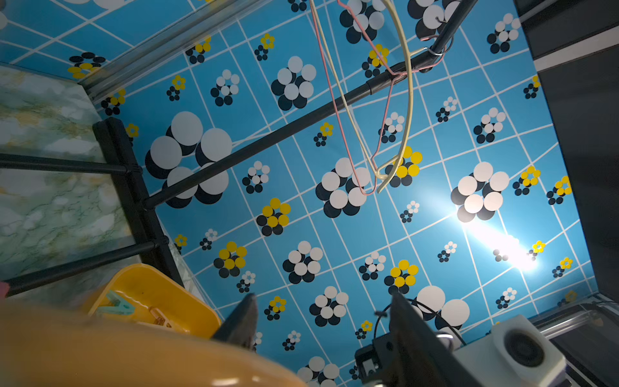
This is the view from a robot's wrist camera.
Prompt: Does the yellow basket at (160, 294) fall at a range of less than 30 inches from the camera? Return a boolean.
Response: true

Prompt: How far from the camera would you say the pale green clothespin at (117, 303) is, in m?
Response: It's about 0.359 metres away.

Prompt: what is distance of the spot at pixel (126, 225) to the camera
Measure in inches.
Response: I'd estimate 17.4 inches.

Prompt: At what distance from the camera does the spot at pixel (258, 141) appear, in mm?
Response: It's roughly 440 millimetres from the lens.

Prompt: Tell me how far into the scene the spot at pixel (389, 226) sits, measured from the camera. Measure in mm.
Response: Roughly 564 millimetres.

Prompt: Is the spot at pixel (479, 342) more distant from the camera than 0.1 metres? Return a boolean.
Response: true

